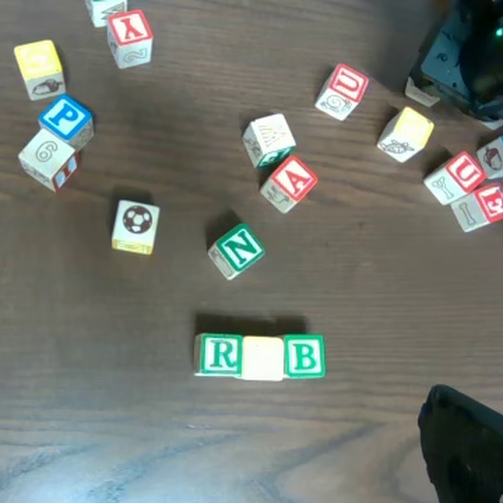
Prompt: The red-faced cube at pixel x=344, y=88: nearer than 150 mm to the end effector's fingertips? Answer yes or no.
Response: no

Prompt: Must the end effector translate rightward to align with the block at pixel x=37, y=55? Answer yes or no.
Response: no

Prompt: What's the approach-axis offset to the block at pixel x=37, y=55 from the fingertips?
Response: about 12.1 in

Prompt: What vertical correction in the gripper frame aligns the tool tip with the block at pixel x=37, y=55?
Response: 2.2 in up

